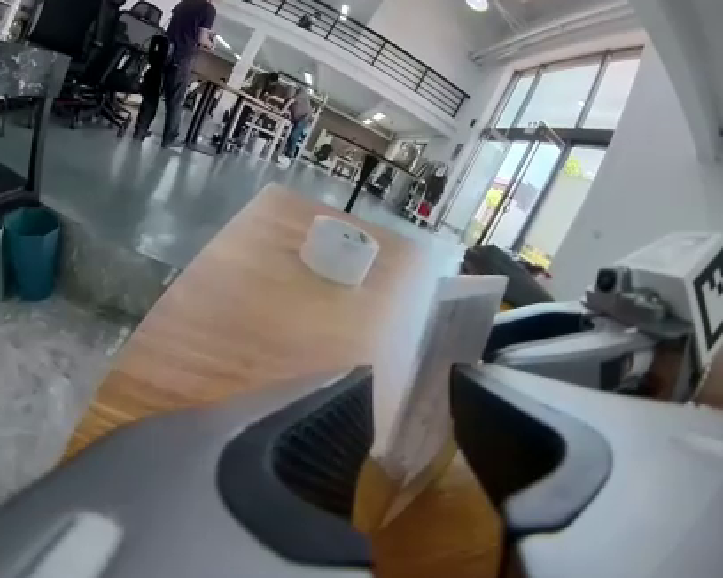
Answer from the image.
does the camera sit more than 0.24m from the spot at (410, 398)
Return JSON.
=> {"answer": false}
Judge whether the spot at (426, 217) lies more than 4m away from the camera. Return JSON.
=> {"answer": true}
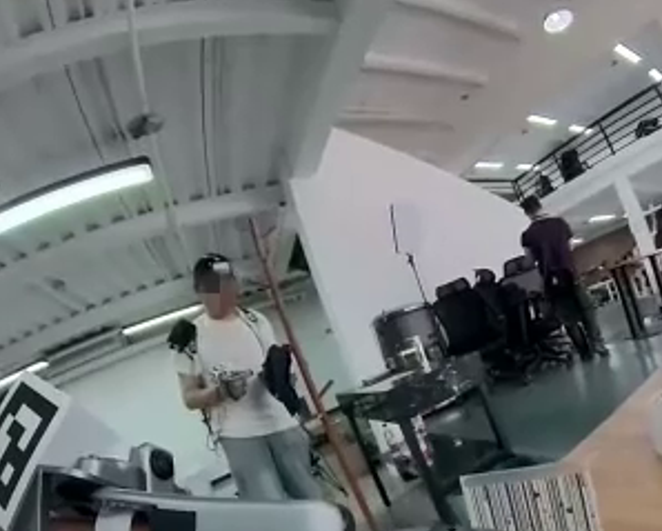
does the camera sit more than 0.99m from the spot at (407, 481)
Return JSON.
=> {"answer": true}
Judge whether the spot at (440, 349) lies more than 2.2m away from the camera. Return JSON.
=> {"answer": true}
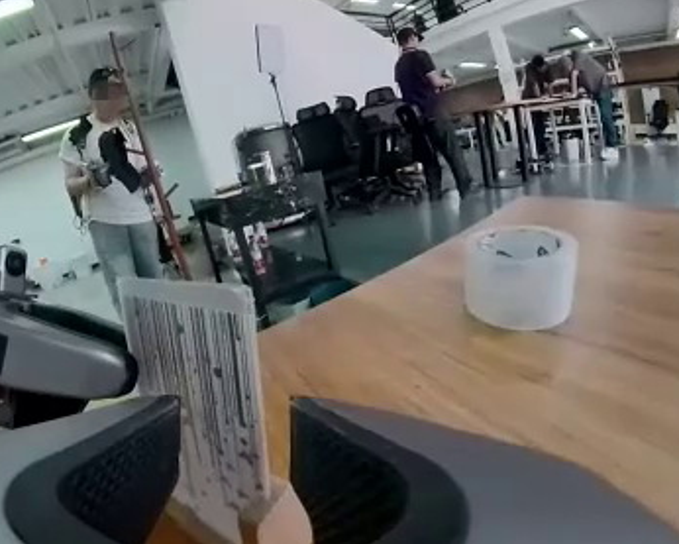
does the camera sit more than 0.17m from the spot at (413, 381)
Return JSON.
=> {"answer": true}
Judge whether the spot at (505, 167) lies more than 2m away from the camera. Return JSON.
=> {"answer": true}
